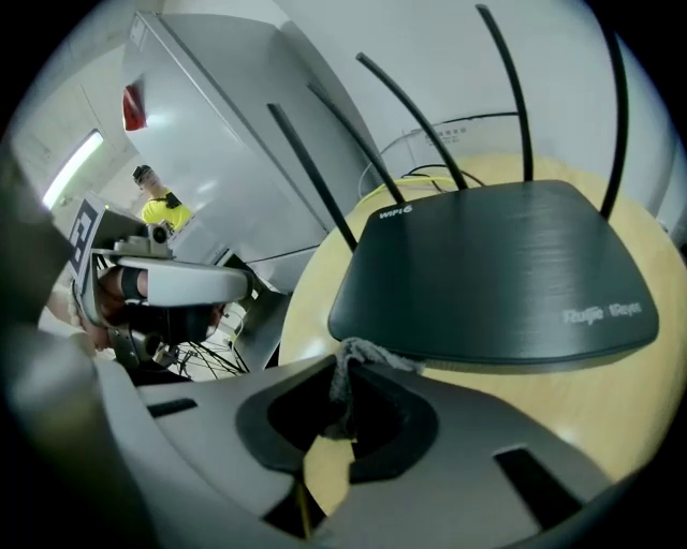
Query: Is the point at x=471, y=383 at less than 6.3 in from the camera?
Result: Yes
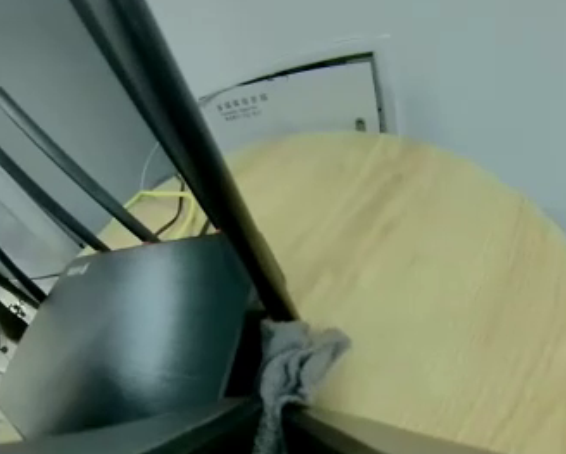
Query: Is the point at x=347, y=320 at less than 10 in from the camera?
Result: Yes
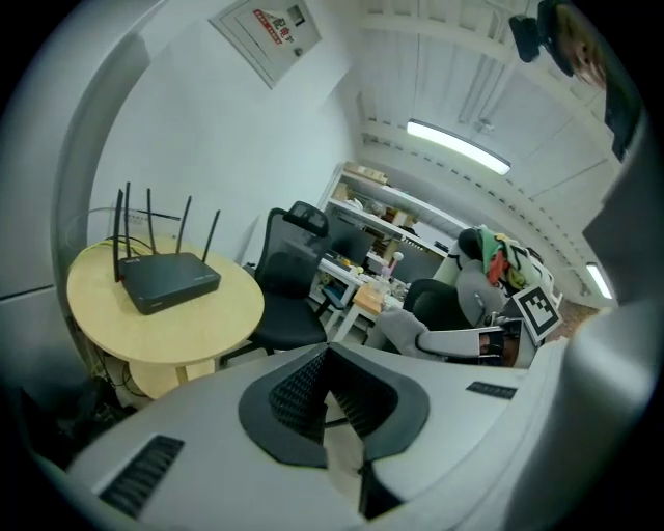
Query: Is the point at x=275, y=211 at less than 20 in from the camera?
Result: No
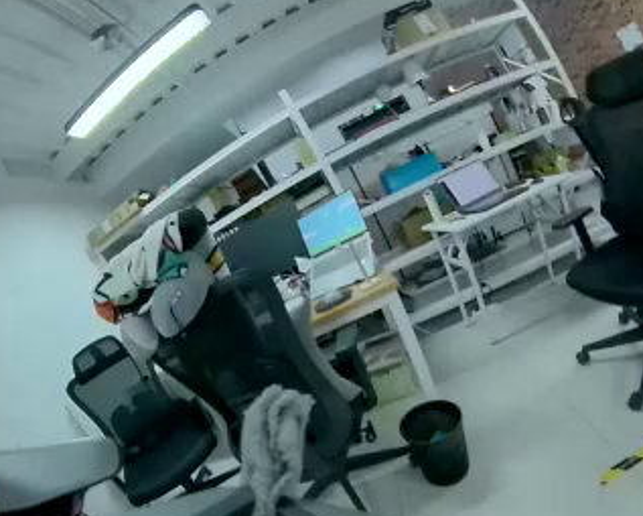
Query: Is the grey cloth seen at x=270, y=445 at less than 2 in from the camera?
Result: No
